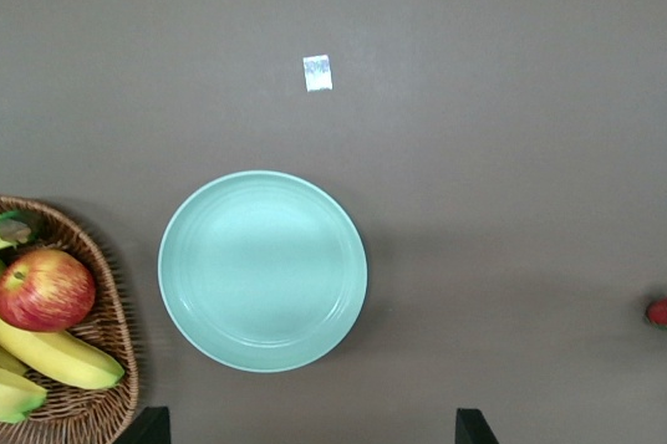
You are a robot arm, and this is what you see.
Where does the red-yellow apple at (46, 287) sit laterally compared with the fingertips? Use inches. Return JSON. Count left as positive. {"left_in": 9.6}
Where does the brown wicker basket at (76, 424) sit laterally compared with the fingertips? Use inches. Return JSON. Count left as positive. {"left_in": 10.5}
Where does the pale mint-green plate at (261, 256) sit laterally compared with the fingertips? Use inches. Return JSON. Positive means left. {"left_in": 2.9}
Given the gripper's current pointing direction, how far ahead of the fingertips is the pale mint-green plate at (261, 256)? Use inches. Return JSON. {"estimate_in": 12.5}
